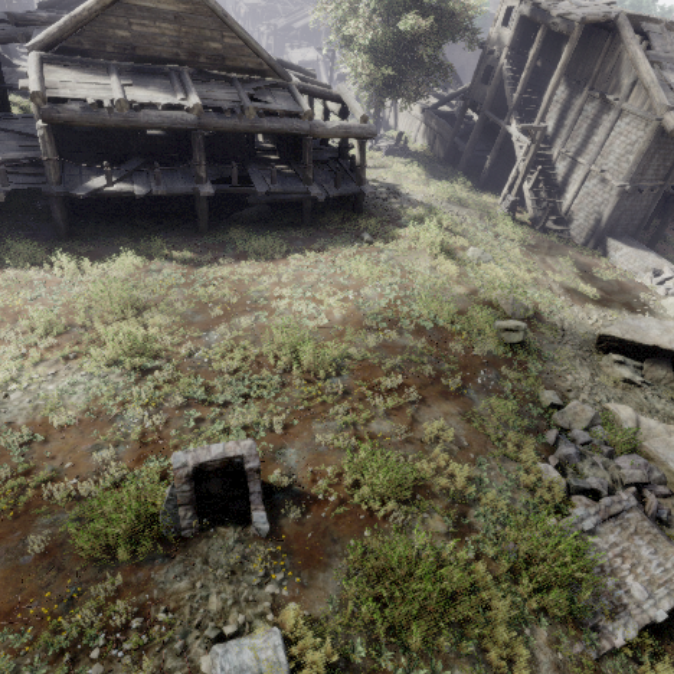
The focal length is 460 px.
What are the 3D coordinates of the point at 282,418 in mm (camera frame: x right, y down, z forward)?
(-1122, 1745, 9758)

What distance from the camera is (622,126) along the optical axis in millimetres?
22042

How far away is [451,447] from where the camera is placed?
955cm

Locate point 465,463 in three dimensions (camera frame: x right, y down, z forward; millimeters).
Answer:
(2690, 2631, 9298)

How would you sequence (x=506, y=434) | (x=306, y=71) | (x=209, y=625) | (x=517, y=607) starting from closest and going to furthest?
(x=209, y=625) → (x=517, y=607) → (x=506, y=434) → (x=306, y=71)

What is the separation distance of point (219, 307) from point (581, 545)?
10782mm

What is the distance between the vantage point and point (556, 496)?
899cm

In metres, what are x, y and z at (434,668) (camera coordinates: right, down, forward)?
(1.33, 4.53, 5.97)

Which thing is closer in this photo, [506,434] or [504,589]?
[504,589]

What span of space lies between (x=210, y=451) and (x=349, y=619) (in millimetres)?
3279

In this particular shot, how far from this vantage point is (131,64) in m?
16.8

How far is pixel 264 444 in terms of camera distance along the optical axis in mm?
9228

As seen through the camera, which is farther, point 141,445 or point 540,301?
point 540,301

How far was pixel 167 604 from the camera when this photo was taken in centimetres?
640

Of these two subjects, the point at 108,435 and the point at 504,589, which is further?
the point at 108,435

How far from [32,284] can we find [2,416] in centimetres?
599

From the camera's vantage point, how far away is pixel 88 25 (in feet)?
52.5

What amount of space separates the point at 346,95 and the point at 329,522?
58.0 feet

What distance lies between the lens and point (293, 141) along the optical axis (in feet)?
66.9

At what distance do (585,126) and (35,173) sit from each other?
81.9 ft

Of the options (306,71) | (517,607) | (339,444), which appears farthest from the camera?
(306,71)

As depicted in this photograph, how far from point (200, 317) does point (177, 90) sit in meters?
8.50

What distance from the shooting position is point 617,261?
75.0 ft
